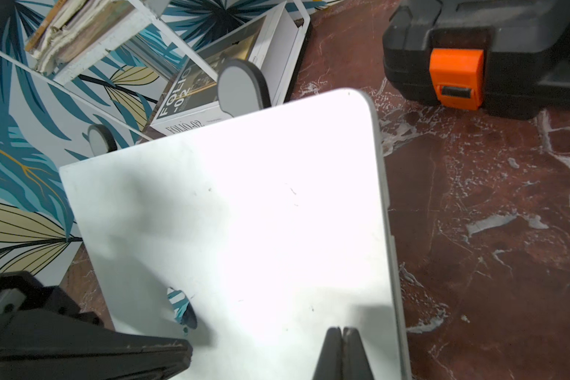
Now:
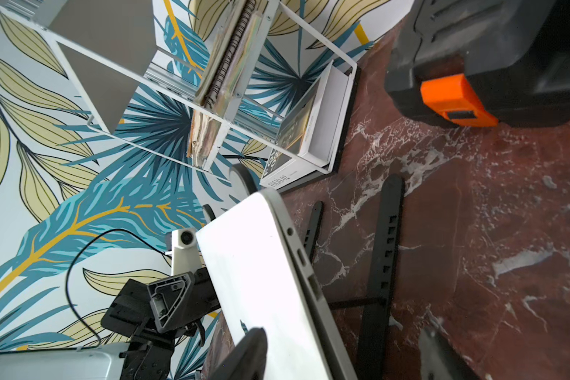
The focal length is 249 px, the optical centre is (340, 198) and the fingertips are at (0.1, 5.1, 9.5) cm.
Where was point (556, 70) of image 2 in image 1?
[558, 69]
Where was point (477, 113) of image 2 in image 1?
[473, 93]
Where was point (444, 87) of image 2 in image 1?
[458, 59]
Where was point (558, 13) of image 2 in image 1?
out of view
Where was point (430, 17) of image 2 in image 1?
out of view
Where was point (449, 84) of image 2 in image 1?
[464, 56]
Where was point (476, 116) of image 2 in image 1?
[470, 96]
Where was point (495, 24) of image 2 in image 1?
[532, 12]
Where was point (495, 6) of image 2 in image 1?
out of view
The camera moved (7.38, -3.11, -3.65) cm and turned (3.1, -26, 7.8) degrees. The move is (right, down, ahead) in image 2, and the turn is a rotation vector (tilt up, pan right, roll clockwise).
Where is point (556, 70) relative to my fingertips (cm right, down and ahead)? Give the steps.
Same point in image 1: (558, 69)
Lens distortion: small
Without the rotation = (558, 69) rotated by (-3.1, 26, -7.8) degrees = (854, -75)
Shift in x = 854 - 556 = 298 px
Pixels from centre = 854 - 340 = 514 px
Depth = (focal length × move right - pixels from centre × move ahead) / shift = (249 × 7.38 - 514 × (-3.65)) / 298 = (1837.62 - (-1876.1)) / 298 = 3713.72 / 298 = 12.5 cm
Right of the camera ≈ 10.8 cm
Down from the camera ≈ -6.0 cm
From the fingertips = (right, down, depth) - fingertips = (10.8, -6.0, 12.5) - (0.1, 5.1, 9.5) = (10.7, -11.1, 3.0) cm
Is that point where the fingertips would close? no
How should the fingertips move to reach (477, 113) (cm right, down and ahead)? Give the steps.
Same point in image 1: (473, 93)
Lens distortion: small
Without the rotation = (473, 93) rotated by (-3.1, 26, -7.8) degrees = (647, 30)
Shift in x = 647 - 477 = 170 px
Pixels from centre = 647 - 340 = 307 px
Depth = (focal length × move right - pixels from centre × move ahead) / shift = (249 × 7.38 - 307 × (-3.65)) / 170 = (1837.62 - (-1120.55)) / 170 = 2958.17 / 170 = 17.4 cm
Right of the camera ≈ 9.6 cm
Down from the camera ≈ -5.5 cm
From the fingertips = (right, down, depth) - fingertips = (9.6, -5.5, 17.4) - (0.1, 5.1, 9.5) = (9.5, -10.6, 7.9) cm
Is that point where the fingertips would close? no
